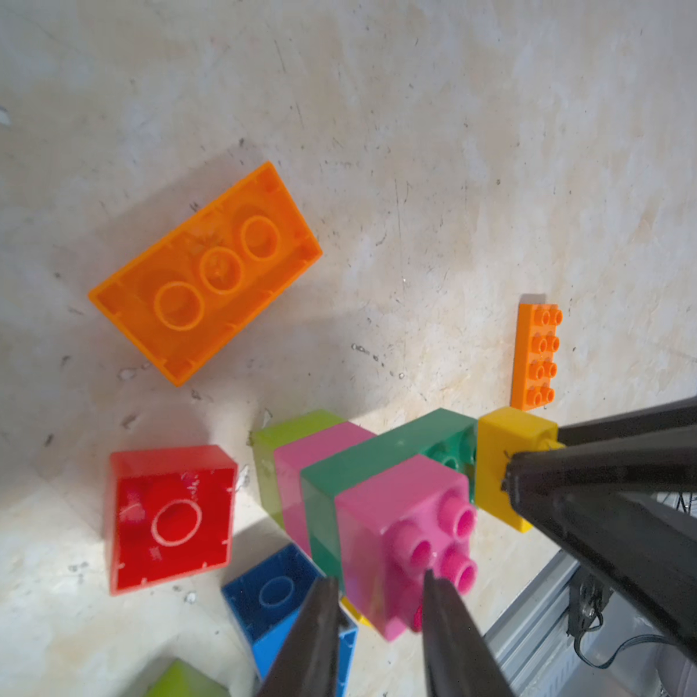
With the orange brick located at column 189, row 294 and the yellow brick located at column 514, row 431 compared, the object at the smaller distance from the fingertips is the yellow brick.
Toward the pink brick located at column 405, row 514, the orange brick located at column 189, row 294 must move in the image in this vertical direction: down.
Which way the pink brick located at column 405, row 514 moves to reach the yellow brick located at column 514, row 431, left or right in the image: right.
